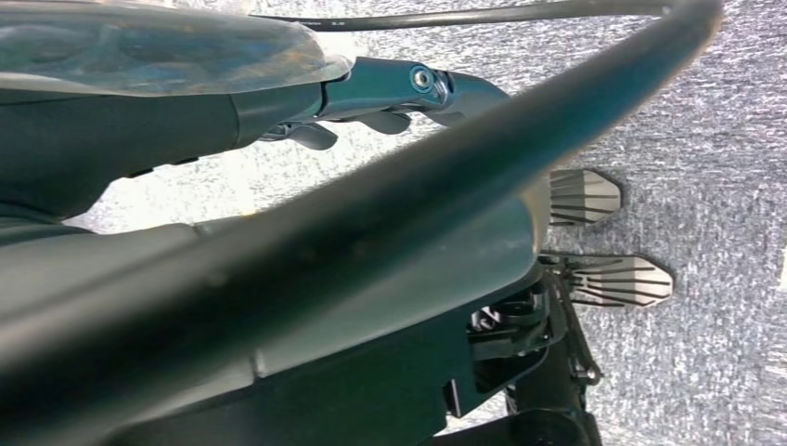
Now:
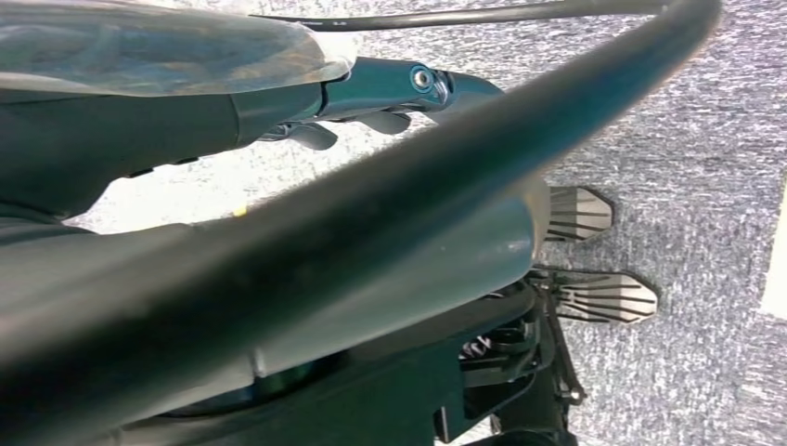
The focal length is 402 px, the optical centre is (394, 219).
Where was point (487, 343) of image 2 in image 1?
[496, 317]
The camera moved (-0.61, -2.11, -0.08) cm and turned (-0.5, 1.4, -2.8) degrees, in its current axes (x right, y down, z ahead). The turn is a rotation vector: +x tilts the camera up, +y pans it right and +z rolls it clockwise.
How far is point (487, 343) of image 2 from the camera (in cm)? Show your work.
Same point in image 1: (496, 317)
Lens distortion: small
Corrected for the turn = (496, 317) rotated by (0.5, -1.4, 2.8) degrees = (481, 317)
Parallax in y = 317 - 343 = -26 px
Pixels from centre = 317 - 219 = 98 px
Depth = (focal length · move down - pixels from centre · move ahead) / parallax = (402 · (-2.11) - 98 · (-0.08)) / (-26) = (-848.22 - (-7.84)) / (-26) = -840.38 / (-26) = 32.3 cm
